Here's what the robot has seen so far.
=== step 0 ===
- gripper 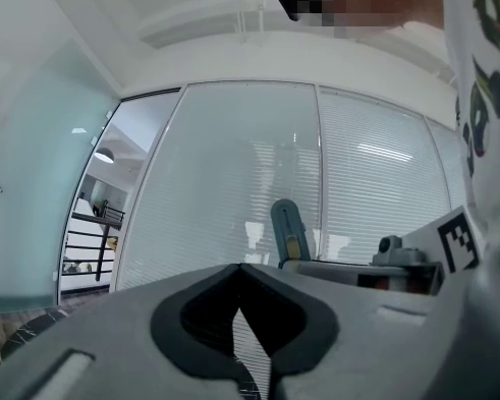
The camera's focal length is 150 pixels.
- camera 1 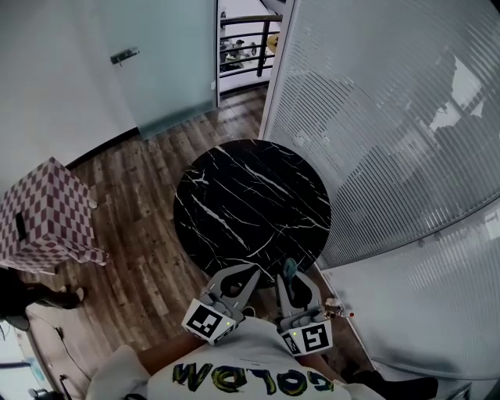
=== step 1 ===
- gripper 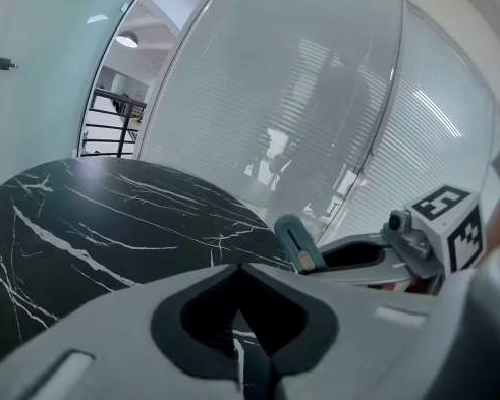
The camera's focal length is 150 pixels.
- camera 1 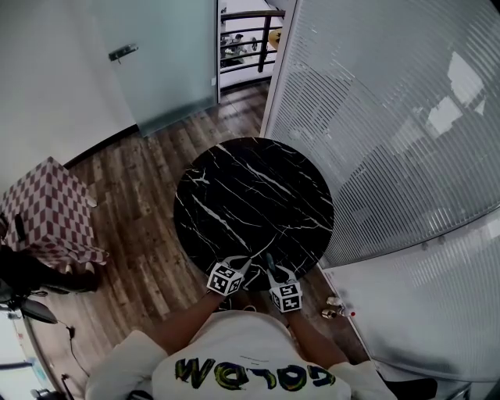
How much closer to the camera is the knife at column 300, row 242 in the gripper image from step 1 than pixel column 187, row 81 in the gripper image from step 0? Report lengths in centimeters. 97.8 cm
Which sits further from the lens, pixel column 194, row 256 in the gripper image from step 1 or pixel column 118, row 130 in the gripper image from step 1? pixel column 118, row 130 in the gripper image from step 1
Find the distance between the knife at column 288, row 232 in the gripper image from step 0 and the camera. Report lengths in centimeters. 14.4 cm
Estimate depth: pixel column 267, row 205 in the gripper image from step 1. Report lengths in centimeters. 74.4 cm
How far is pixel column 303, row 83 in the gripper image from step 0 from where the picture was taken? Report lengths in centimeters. 103.2 cm
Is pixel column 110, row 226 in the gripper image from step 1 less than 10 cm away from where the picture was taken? no
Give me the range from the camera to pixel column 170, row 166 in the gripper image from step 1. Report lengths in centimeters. 76.5 cm
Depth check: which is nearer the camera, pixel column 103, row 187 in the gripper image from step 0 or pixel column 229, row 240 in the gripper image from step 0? pixel column 229, row 240 in the gripper image from step 0
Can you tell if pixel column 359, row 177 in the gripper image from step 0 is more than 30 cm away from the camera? yes
